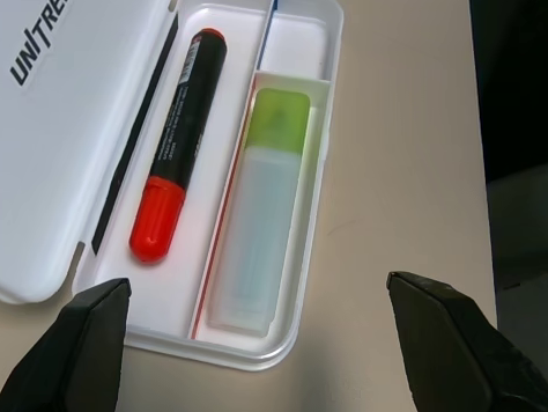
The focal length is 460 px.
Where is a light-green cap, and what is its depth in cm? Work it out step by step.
Location: (279, 122)
Edges: (252, 116), (306, 124)
Apparent span = sqrt((306 - 252)^2 + (124 - 116)^2) = 55 px
Actual span: about 2.5 cm
Distance from the camera = focal length * actual span / apparent span = 460 * 2.5 / 55 = 20.9 cm
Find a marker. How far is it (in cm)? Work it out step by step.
Location: (169, 179)
Edges: (160, 140), (197, 151)
Apparent span = sqrt((197 - 160)^2 + (151 - 140)^2) = 39 px
Actual span: about 1.6 cm
Distance from the camera = focal length * actual span / apparent span = 460 * 1.6 / 39 = 18.9 cm
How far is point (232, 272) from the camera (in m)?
0.18
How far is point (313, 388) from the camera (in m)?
0.17
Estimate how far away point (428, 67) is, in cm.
24.0
